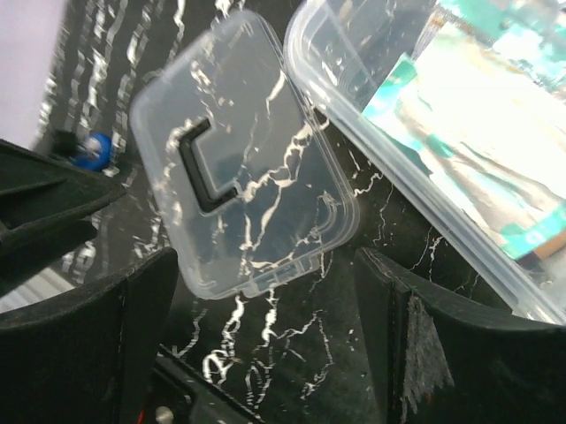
[INFO] pixel (143,291) distance from viewpoint (cm): 11.0
[INFO] pixel (138,378) distance from viewpoint (cm): 10.6
[INFO] pixel (98,227) distance from viewpoint (cm): 40.6
